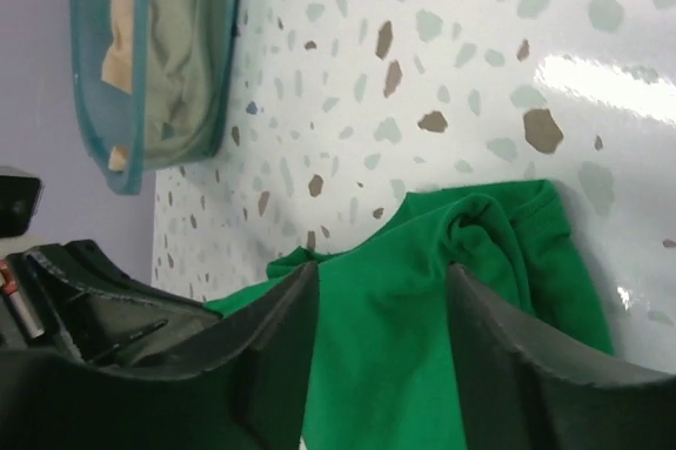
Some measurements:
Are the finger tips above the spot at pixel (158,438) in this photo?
yes
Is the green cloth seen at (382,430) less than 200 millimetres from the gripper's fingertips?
yes
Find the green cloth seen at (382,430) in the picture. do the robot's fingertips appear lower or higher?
higher
